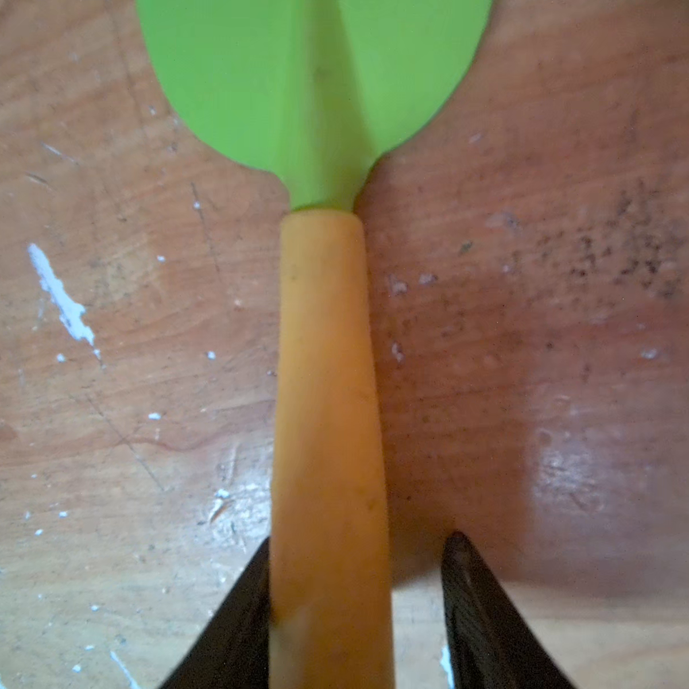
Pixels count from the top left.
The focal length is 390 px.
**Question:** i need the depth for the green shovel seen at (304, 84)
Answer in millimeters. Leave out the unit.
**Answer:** 80

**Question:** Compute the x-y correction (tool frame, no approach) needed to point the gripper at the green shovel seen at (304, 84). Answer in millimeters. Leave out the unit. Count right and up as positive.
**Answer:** (-14, 96)

